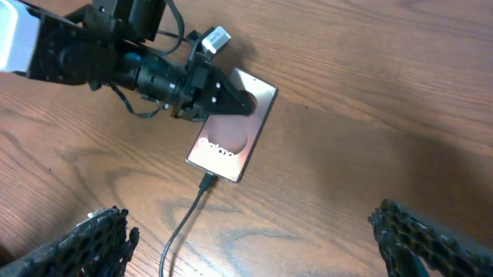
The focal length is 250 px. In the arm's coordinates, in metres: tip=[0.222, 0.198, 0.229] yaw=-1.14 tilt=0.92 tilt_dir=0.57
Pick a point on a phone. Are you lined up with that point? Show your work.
Phone: pixel (221, 151)
Spot straight below the gripper: (278, 254)
Gap right in the picture ≈ -0.073 m
Gap up in the picture ≈ 0.133 m
Picture right, in the arm's axes = (cos(yaw), sin(yaw)) = (cos(-1.14), sin(-1.14)) = (0.418, -0.909)
Picture up, in the arm's axes = (-sin(yaw), cos(yaw)) = (0.909, 0.418)
Move = gap right × picture right + gap up × picture up = -0.073 × (0.418, -0.909) + 0.133 × (0.909, 0.418) = (0.090, 0.122) m
New position = tip + move = (0.222, 0.198) + (0.090, 0.122) = (0.312, 0.320) m
Distance to move = √(0.090² + 0.122²) = 0.152 m
Lined up (within 0.02 m)? 0.152 ≥ 0.02, so no
